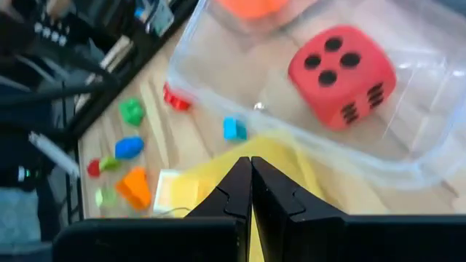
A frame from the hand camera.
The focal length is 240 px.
Question: Across, is the orange block at x=132, y=186 bigger than 10 centimeters? Yes or no?
Answer: No

Question: The green die at x=132, y=110 — how wide is it in reality?
Answer: 4.6 centimeters

Question: What's the camera depth reading for the orange block at x=132, y=186?
Answer: 42.5 centimeters

